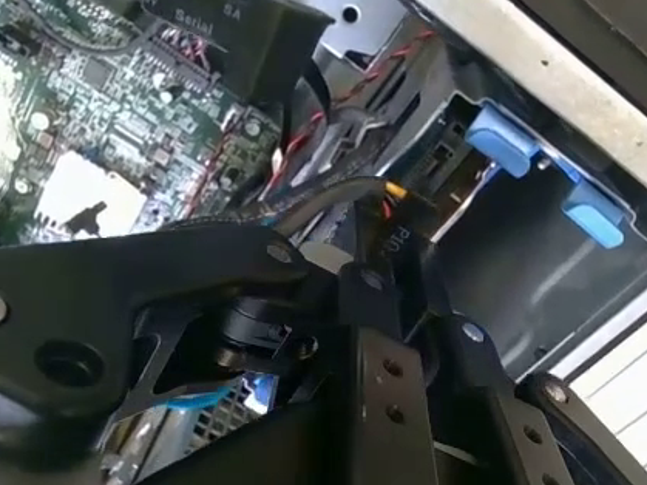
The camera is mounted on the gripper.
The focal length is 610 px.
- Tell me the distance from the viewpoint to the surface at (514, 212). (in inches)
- 9 in
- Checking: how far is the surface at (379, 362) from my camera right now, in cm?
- 9 cm
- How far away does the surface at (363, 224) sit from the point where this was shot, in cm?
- 15 cm
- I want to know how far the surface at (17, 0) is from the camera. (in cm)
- 29 cm
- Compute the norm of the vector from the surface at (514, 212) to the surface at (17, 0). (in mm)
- 237 mm
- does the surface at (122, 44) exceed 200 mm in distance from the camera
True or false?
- true
